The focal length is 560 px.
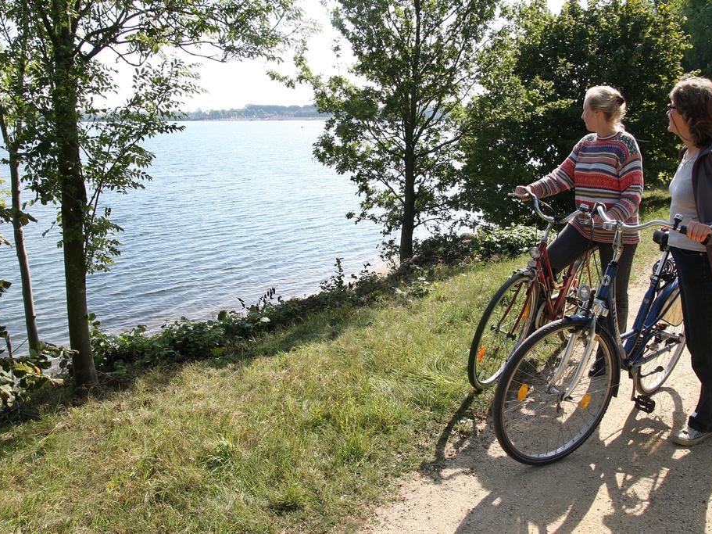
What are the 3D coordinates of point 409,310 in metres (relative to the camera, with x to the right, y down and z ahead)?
(0.73, 0.58, 7.55)

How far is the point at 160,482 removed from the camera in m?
3.53

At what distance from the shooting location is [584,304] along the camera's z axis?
3.56 m

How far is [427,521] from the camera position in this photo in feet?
10.5

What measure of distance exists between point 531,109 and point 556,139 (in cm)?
335

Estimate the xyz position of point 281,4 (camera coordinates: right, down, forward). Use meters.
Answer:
(-0.99, -3.49, 7.52)

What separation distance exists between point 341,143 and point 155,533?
11.8 metres

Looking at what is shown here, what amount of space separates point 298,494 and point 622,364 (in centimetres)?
245

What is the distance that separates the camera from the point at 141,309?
45.8ft

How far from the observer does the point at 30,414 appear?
18.8 feet

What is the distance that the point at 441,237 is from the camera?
15423 millimetres

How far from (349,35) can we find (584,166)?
10161mm

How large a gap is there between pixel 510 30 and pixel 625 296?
10674 mm

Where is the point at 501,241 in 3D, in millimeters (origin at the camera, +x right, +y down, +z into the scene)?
(3028, -521, 11648)

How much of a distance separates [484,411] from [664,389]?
5.00 feet

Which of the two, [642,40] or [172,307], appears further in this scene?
[642,40]

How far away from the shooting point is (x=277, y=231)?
73.8 feet

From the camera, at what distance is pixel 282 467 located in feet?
11.8

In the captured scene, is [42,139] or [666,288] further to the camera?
[42,139]

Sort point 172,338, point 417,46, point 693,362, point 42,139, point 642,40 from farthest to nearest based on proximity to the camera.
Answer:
point 642,40 > point 417,46 > point 172,338 > point 42,139 > point 693,362

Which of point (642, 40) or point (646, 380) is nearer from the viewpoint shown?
point (646, 380)

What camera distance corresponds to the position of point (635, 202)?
162 inches

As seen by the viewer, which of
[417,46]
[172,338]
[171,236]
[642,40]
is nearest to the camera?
[172,338]
